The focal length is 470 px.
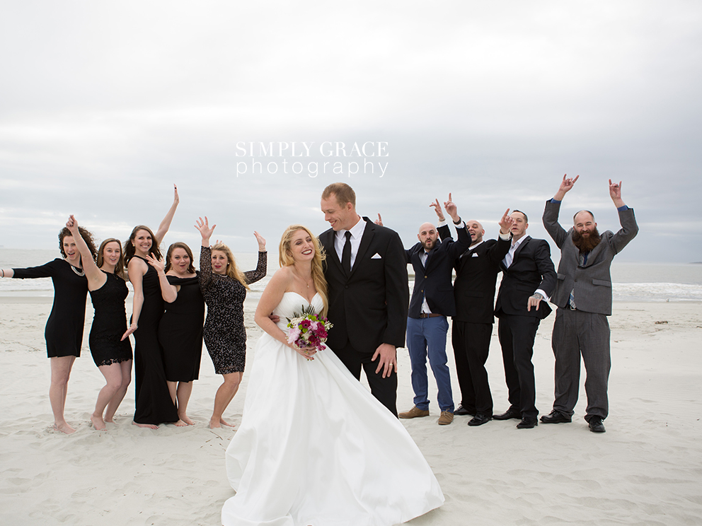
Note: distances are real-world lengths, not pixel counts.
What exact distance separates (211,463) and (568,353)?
13.3ft

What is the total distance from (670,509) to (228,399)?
13.8ft

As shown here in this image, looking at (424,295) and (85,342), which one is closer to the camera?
(424,295)

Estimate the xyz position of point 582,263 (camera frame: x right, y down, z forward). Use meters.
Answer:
(2.64, 0.01, 5.57)

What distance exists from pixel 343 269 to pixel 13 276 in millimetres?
3582

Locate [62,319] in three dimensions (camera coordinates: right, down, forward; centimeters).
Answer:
(-313, 61, 498)

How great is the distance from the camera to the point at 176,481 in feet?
13.5

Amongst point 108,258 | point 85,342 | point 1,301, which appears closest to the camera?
point 108,258

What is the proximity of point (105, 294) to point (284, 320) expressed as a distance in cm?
256

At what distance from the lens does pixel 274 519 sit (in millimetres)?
3141

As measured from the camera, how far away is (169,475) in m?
4.21

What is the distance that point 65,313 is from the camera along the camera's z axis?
16.4 feet

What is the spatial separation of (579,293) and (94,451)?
547 cm

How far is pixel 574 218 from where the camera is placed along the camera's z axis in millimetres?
5697

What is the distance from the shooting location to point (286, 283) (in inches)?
148

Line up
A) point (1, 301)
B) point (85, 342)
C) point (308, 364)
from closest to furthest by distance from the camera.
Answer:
point (308, 364) < point (85, 342) < point (1, 301)

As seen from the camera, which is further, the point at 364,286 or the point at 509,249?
the point at 509,249

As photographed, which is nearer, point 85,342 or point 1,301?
point 85,342

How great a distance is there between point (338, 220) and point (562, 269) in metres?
3.21

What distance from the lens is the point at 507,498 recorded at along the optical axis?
3792 mm

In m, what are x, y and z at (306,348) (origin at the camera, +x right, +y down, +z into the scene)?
(-0.34, 0.65, 3.55)

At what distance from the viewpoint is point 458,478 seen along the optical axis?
4.17 meters

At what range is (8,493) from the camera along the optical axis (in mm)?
3762
